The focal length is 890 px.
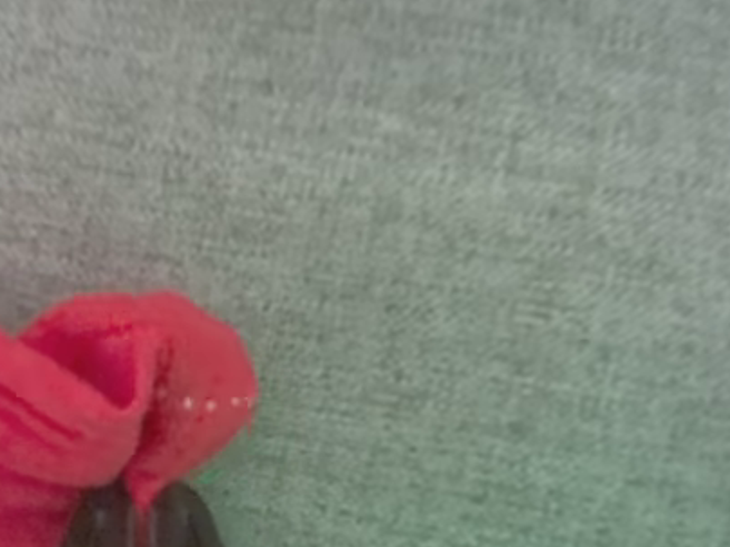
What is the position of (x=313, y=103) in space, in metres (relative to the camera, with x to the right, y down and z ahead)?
(-0.006, -0.019, 0.103)

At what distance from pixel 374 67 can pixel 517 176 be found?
20 mm

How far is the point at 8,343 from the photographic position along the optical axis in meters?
0.08

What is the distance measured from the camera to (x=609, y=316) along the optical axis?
0.345 ft

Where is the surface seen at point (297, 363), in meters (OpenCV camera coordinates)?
(-0.007, 0.010, 0.099)

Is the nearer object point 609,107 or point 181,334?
point 181,334

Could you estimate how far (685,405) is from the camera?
105 millimetres

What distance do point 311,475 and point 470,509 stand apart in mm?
17

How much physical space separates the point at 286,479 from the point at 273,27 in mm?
51

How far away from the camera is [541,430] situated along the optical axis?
0.336 ft

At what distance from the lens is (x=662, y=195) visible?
0.11 metres

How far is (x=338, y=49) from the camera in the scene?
0.10 metres

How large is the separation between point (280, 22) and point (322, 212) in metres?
0.02

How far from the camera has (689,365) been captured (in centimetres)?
10.6

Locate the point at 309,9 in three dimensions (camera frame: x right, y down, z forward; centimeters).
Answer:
(-0.6, -2.9, 10.5)

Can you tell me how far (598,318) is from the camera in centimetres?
10.5

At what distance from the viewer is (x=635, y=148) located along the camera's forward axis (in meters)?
0.11

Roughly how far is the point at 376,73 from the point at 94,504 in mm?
56
